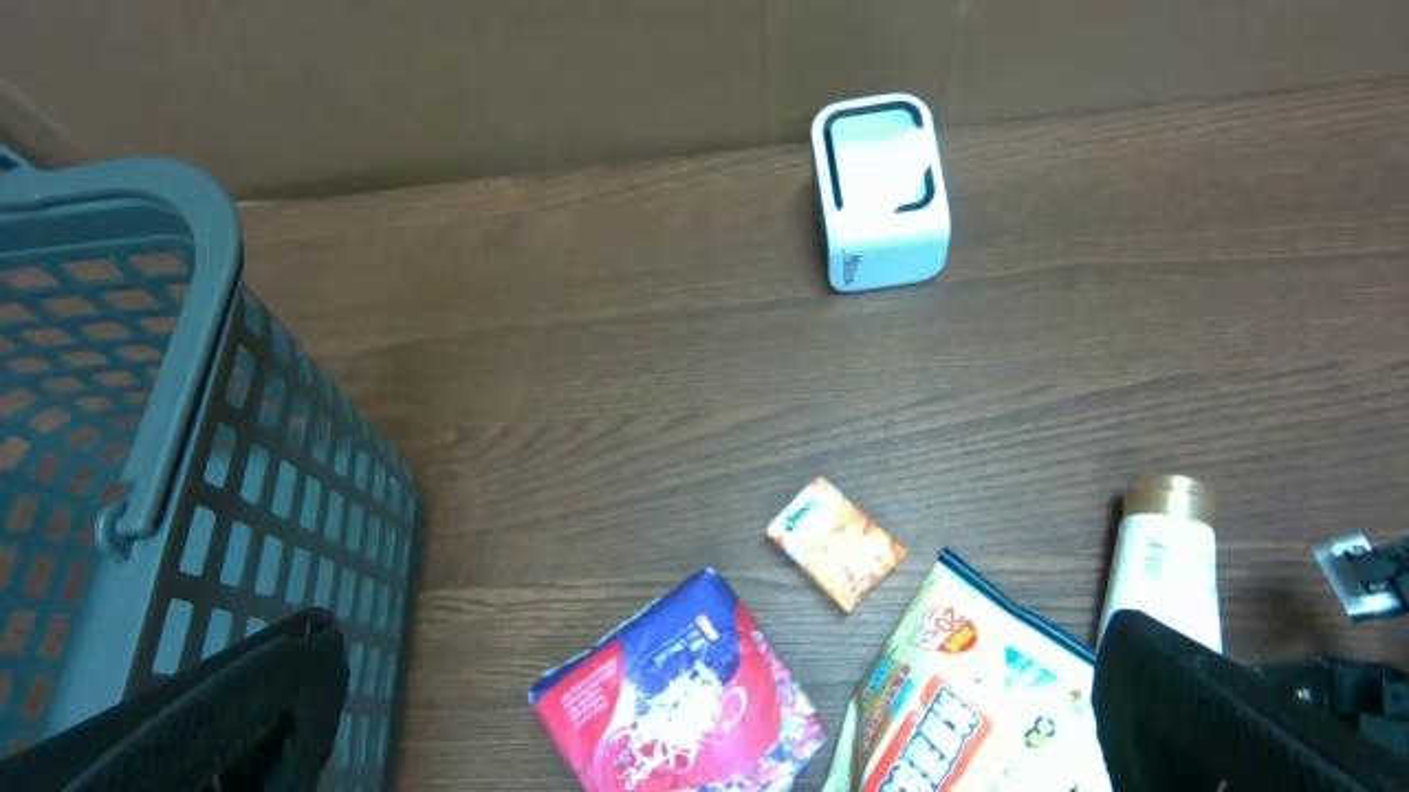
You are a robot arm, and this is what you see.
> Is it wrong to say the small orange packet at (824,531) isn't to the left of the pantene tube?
yes
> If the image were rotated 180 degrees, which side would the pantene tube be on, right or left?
left
